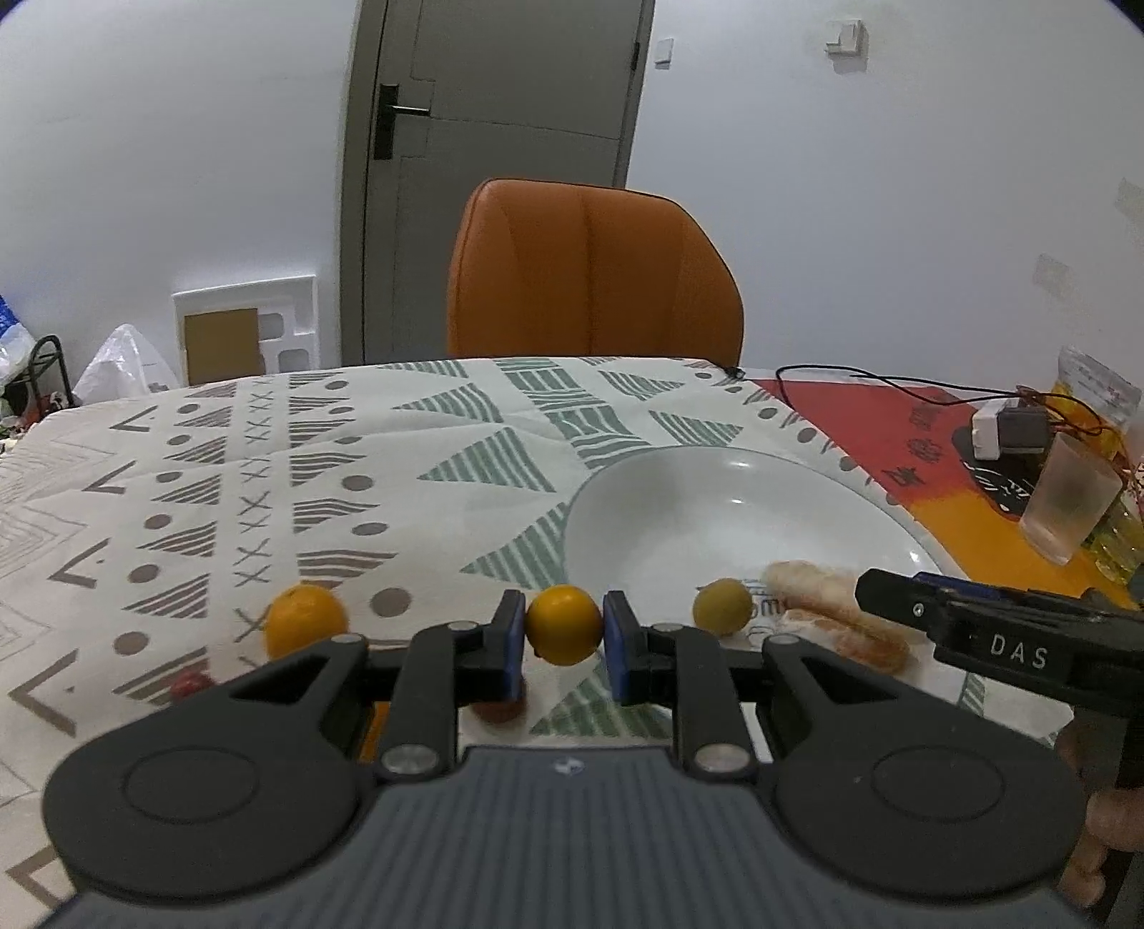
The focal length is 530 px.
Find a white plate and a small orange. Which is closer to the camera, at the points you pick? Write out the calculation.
White plate: pixel (723, 501), depth ≈ 29.6 cm
Small orange: pixel (563, 624), depth ≈ 13.0 cm
Depths: 13.0 < 29.6
Closer to the camera: small orange
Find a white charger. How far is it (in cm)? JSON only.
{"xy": [998, 433], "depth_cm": 46.0}
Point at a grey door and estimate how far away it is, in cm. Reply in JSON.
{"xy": [494, 165], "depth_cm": 138.9}
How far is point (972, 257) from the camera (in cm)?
63.0
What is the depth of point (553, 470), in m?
0.327
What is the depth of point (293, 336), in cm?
140.8
